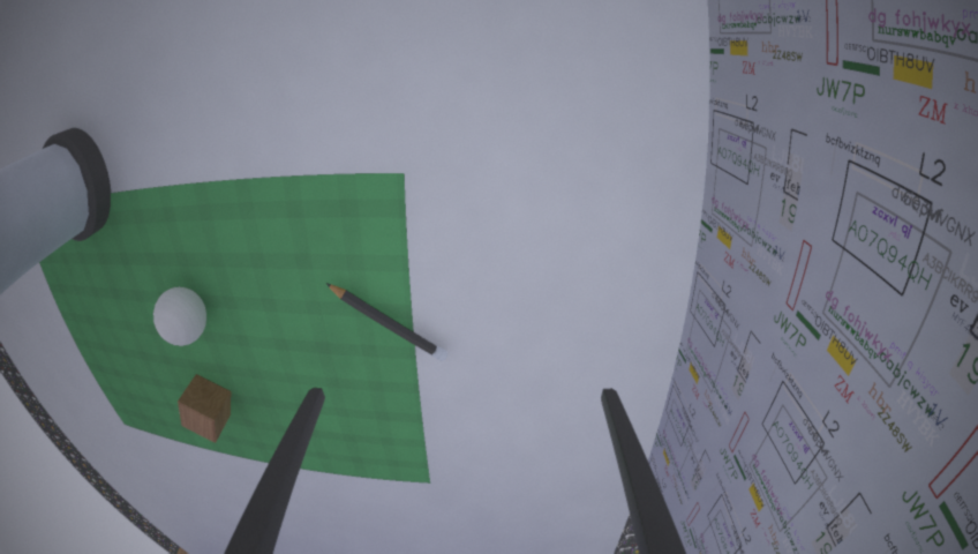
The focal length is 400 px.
In the plane at right angles to the fingers, the tool must move to align with the block by 9 inches left and 5 inches down.
The remaining forward travel before the fingers are even with the pencil is 5 inches.
Distance from the claw tips to point column 406, row 507 is estimated at 14 inches.
To reach the pencil, the hand has to go left.
The jaws are nearer to one of the ball and point column 441, row 381, namely point column 441, row 381.
As far as I can tell, the block is 11 inches from the camera.
